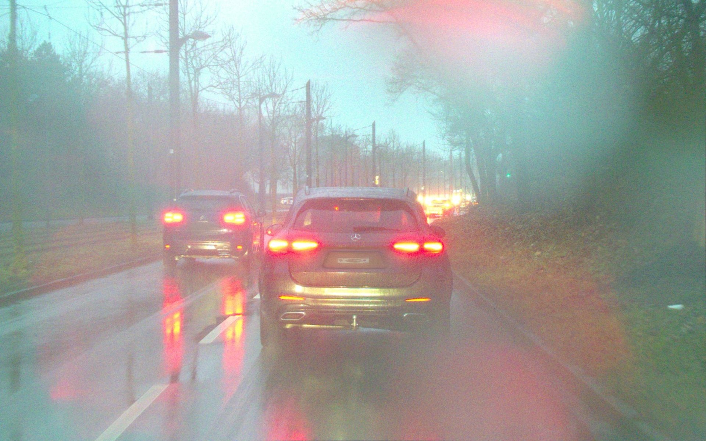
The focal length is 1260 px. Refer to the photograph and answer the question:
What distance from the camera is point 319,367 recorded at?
36.7 ft

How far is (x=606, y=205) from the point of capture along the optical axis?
2492 centimetres

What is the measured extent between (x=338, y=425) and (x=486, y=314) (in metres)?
1.63

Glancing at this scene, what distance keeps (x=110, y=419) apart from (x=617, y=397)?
352 centimetres

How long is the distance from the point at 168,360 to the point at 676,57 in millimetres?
26073

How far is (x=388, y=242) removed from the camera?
36.9 ft

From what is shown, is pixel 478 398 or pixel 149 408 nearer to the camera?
pixel 149 408

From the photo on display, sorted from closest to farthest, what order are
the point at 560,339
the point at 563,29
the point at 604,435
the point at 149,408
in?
the point at 604,435
the point at 149,408
the point at 560,339
the point at 563,29

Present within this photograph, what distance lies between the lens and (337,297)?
443 inches

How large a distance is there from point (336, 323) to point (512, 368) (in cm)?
160

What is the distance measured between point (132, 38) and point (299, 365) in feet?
74.2

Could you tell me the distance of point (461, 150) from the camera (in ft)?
36.6

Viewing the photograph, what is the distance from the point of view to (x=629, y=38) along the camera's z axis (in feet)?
112

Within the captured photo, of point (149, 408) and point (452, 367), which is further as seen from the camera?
point (452, 367)

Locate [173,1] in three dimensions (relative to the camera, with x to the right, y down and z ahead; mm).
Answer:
(-4529, -5447, 32185)

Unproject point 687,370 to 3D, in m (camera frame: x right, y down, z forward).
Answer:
(2.47, 1.13, 9.27)

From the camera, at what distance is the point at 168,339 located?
37.1ft

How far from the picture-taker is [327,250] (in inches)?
444

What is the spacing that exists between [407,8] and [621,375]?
26969 mm

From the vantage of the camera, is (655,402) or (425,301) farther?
(425,301)

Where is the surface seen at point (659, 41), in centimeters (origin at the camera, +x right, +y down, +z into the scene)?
(827, -465, 3381)

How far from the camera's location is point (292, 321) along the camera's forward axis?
11.3 meters

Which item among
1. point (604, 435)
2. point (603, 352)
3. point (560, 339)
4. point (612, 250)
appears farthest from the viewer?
point (612, 250)
